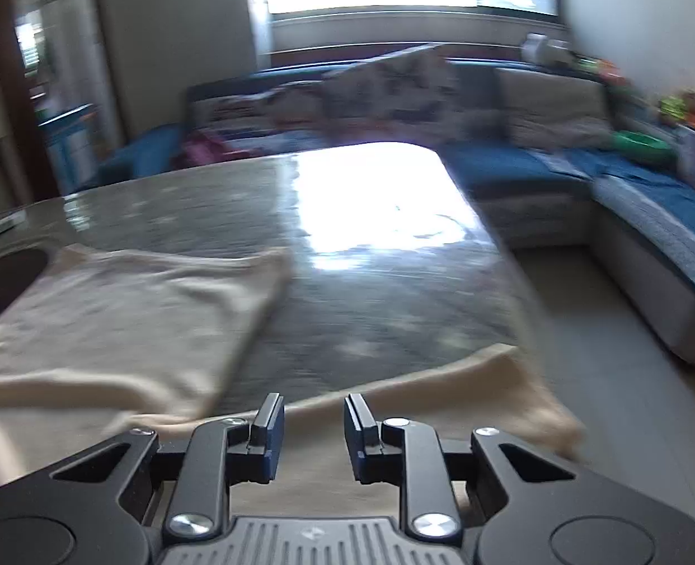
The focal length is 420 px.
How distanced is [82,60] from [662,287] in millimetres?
4788

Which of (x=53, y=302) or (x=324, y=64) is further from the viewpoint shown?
(x=324, y=64)

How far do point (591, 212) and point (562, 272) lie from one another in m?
0.27

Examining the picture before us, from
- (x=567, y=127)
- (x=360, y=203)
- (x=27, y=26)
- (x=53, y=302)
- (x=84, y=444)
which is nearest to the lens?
(x=84, y=444)

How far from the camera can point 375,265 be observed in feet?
1.15

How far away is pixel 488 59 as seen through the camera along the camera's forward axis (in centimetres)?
199.1

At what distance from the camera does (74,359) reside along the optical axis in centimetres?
26.2

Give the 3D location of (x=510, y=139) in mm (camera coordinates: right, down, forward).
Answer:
(782, -683, 1790)

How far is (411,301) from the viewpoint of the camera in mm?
305

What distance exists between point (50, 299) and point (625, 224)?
1.61m

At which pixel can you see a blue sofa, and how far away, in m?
[648,207], 1.137 m

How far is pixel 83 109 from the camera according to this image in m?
2.81

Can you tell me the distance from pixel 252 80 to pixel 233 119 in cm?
24.7

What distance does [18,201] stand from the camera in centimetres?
198.0

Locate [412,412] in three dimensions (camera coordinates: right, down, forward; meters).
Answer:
(0.036, 0.070, 0.217)

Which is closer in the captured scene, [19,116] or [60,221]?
[60,221]

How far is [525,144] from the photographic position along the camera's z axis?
5.676ft

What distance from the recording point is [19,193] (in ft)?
6.43
